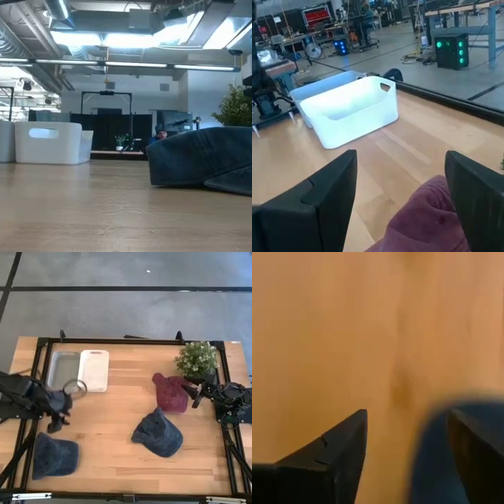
distance from camera to the maroon hat at <428, 218> (m):
0.208
the maroon hat at <428, 218> offset left or right (m; positive means right):
0.032
